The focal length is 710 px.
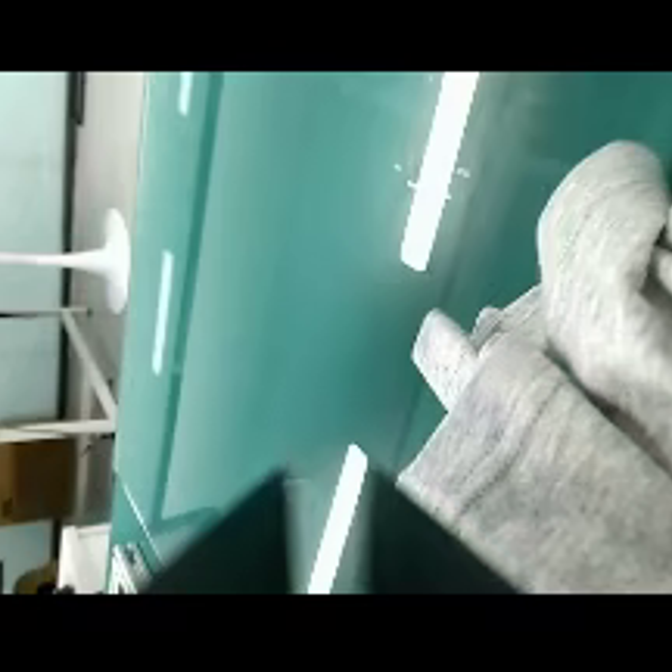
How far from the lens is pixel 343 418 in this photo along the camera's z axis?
315 mm

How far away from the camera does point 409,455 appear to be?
278 millimetres

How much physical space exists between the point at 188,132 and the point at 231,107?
6.5cm

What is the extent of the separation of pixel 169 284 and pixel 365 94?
24.8cm

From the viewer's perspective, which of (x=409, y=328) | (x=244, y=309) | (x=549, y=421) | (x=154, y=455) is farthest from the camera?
(x=154, y=455)

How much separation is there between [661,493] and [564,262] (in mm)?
67

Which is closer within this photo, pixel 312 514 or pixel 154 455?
pixel 312 514

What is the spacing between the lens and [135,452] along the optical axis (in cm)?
58.7

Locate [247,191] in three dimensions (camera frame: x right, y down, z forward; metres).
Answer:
(-0.047, -0.077, 0.381)

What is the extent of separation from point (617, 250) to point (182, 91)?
343 millimetres

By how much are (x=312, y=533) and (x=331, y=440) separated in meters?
0.053

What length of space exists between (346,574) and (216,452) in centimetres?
14.9

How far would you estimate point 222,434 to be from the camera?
1.417 ft

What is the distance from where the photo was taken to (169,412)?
509 millimetres

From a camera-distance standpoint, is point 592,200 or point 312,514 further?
point 312,514

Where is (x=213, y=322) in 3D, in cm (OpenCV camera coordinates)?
(-7.5, -0.9, 43.3)

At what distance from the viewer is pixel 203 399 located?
0.453m

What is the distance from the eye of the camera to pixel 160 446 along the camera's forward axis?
0.532m

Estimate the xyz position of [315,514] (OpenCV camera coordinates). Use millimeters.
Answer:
(-10, 87, 342)

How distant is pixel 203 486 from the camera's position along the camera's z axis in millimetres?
464

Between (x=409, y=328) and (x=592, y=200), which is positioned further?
(x=409, y=328)

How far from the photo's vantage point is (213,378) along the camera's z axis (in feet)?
1.438

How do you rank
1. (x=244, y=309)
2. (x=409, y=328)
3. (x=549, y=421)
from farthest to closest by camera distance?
(x=244, y=309) > (x=409, y=328) > (x=549, y=421)
